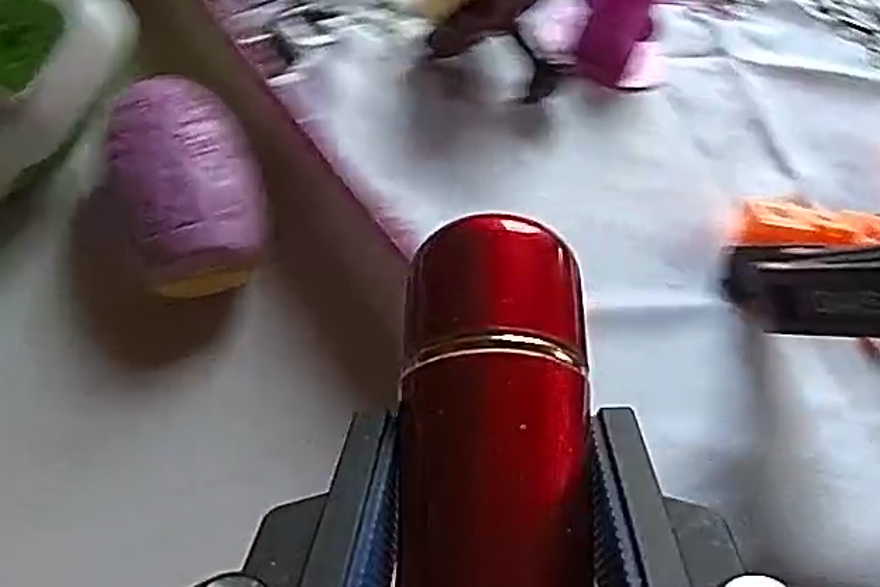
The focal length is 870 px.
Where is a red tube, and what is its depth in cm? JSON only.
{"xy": [498, 582], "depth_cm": 9.3}
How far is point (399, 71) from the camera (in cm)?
32.6
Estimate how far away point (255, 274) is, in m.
0.24
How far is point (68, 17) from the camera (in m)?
0.23
